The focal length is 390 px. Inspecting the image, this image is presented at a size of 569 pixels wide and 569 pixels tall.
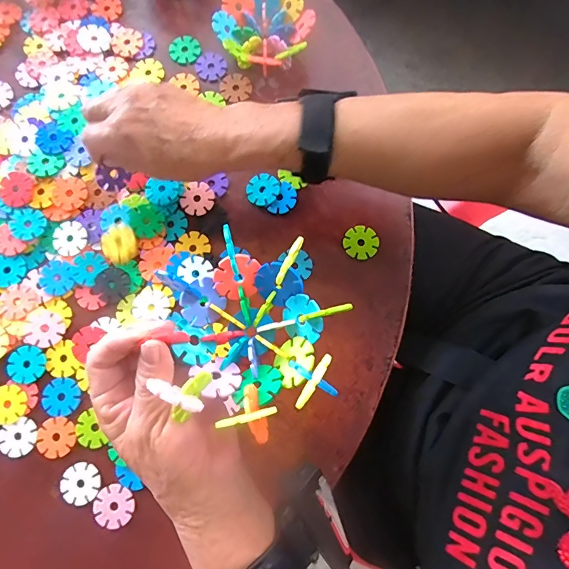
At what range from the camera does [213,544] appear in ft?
0.732

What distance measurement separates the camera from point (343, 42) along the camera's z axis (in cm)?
39.3

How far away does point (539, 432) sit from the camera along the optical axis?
21.9 centimetres

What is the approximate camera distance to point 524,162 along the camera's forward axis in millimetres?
247

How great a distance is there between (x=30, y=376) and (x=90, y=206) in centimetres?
15.7

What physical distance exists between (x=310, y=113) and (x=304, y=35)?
0.468 feet

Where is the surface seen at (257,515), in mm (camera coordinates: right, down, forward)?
(-17, 147, 245)

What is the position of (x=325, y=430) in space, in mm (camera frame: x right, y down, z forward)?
(35, 124, 327)

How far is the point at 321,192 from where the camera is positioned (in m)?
0.371

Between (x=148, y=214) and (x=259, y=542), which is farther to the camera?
(x=148, y=214)

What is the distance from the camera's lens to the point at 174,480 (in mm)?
220

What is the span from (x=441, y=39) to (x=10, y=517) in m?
1.220

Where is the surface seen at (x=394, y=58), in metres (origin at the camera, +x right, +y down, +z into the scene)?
(0.291, -0.597, 1.020)

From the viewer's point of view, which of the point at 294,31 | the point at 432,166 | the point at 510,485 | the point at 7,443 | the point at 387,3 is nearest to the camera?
the point at 510,485

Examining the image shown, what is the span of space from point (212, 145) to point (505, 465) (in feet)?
0.929

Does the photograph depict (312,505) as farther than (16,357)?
No

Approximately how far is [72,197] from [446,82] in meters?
1.096

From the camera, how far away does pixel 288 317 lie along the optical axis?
252mm

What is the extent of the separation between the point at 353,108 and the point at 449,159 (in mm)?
74

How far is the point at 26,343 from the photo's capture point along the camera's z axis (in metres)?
0.332

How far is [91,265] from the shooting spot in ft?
1.138

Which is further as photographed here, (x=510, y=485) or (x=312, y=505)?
(x=312, y=505)

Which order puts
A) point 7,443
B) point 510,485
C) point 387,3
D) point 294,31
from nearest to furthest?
point 510,485 → point 7,443 → point 294,31 → point 387,3
